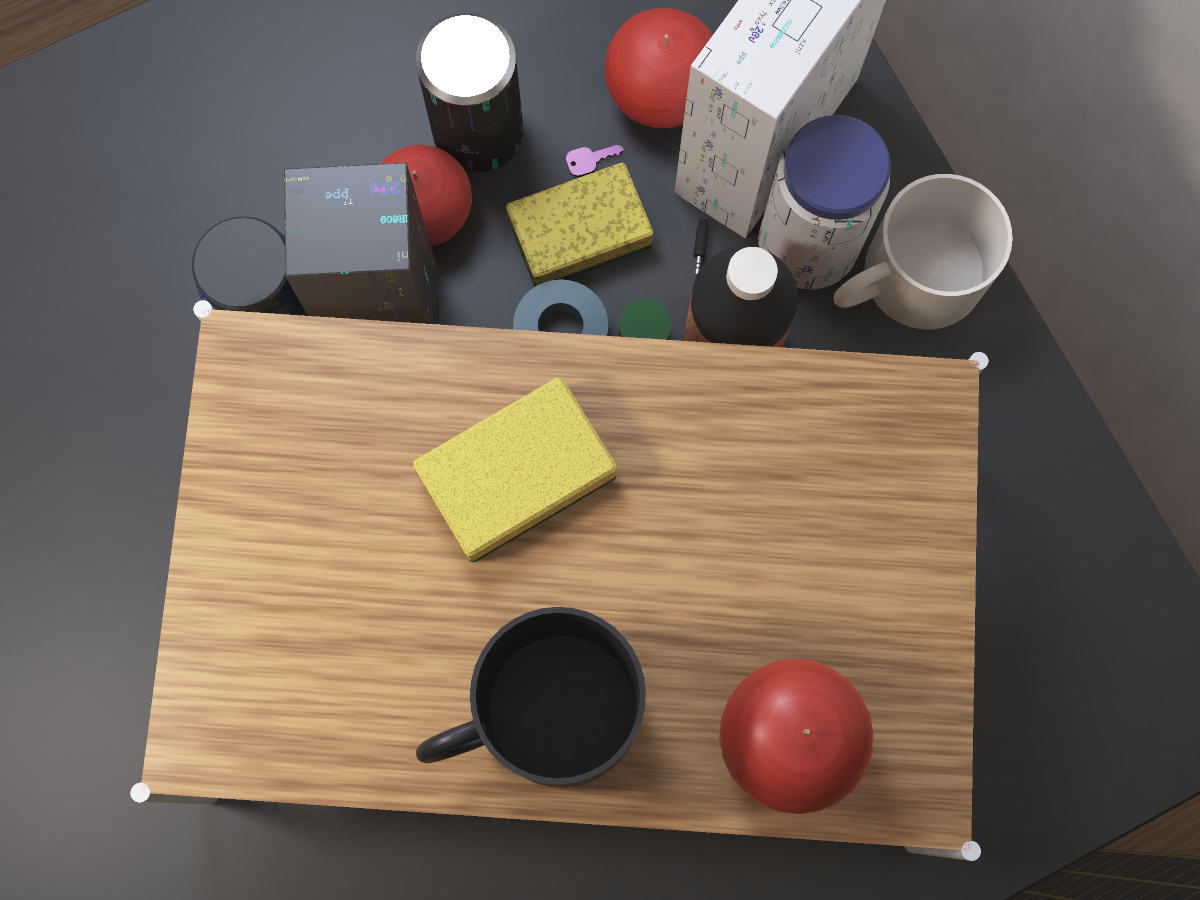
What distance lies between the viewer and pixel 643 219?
1.12 m

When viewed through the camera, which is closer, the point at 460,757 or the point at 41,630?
the point at 460,757

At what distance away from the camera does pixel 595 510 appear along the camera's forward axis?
935mm

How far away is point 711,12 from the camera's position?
3.910ft

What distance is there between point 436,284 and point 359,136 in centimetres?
13.3

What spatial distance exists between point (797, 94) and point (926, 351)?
0.25m

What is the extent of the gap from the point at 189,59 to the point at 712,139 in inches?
16.26

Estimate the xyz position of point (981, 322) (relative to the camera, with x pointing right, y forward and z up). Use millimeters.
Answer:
(272, 1139, 91)

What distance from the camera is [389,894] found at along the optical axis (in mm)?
1051

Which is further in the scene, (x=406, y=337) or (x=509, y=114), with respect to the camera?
(x=509, y=114)

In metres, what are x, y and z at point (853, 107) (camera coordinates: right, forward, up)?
(0.186, 1.175, 0.252)

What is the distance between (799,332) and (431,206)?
27.4 cm

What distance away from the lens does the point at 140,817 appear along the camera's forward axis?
106.1 cm

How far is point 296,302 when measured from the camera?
1.04 metres

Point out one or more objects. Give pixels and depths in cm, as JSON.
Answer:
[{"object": "jar", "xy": [825, 198], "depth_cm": 100.1}, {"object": "sponge", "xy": [516, 469], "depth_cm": 91.2}]

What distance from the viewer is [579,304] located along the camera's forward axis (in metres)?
1.12

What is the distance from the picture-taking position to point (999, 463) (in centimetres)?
111.6

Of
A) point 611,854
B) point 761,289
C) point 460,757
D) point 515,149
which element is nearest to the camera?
point 460,757
